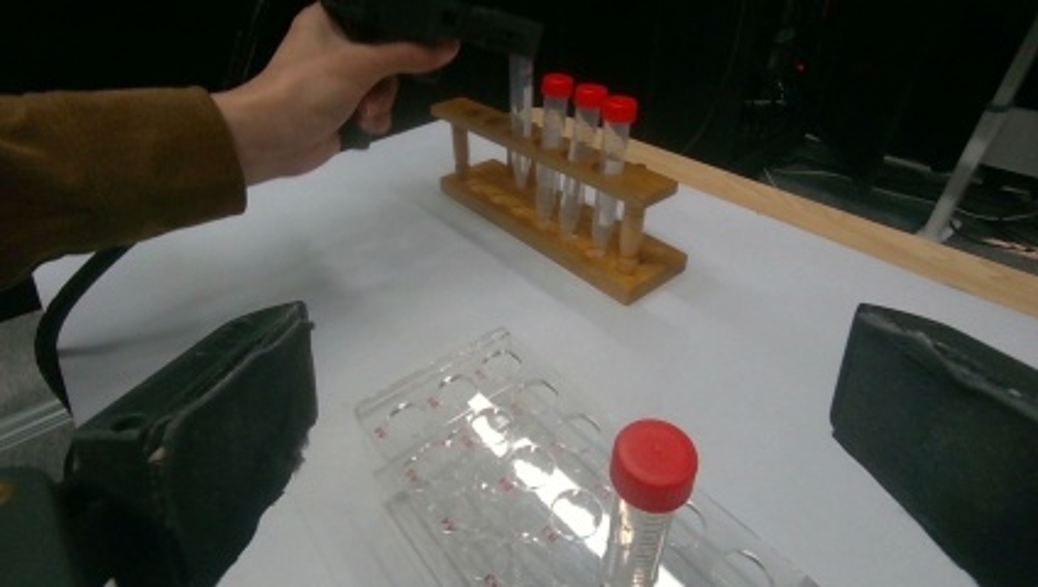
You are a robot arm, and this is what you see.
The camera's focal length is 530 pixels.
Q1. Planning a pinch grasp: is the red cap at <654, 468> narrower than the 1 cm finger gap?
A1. Nope.

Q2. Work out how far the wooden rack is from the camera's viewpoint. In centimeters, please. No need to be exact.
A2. Around 39 cm.

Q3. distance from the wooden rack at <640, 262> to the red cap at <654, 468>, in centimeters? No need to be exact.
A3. Around 28 cm.

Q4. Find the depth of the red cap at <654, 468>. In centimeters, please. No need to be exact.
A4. Around 13 cm.

